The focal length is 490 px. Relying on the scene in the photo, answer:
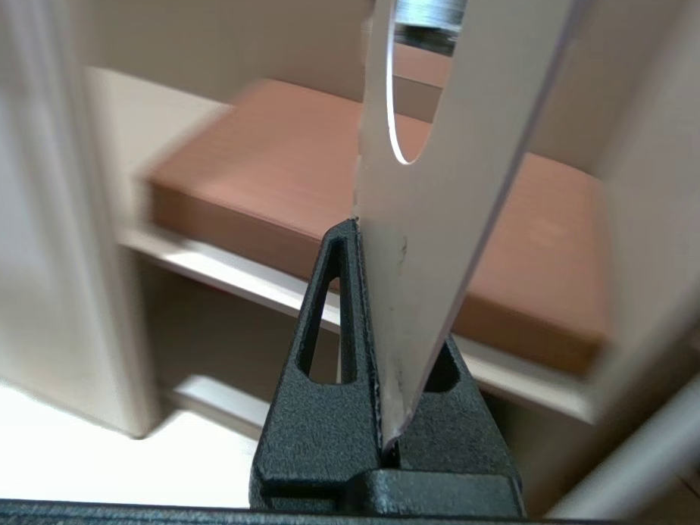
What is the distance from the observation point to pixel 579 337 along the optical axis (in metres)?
0.632

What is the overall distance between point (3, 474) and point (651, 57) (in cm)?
130.6

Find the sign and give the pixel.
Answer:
(433, 217)

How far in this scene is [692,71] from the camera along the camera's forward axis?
2.209ft

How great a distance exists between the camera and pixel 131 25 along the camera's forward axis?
1.046 m

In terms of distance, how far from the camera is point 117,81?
107.1 cm

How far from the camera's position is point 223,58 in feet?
3.383

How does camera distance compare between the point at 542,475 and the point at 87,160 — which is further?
the point at 542,475

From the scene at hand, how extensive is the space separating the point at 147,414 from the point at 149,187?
1.457 feet

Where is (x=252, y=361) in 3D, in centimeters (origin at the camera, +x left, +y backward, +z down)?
(20.8, -101.9, 21.0)

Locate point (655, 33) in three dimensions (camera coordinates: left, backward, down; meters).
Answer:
(-0.463, -0.779, -0.349)

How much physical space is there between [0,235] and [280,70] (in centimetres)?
62.0

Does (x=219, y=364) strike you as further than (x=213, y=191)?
Yes

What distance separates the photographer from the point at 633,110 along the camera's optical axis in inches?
33.14

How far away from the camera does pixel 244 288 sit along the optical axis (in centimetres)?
69.6

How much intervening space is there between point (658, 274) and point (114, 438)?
93.0 centimetres

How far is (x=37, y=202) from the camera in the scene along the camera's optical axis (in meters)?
0.565

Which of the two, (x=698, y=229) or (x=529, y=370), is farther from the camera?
(x=529, y=370)
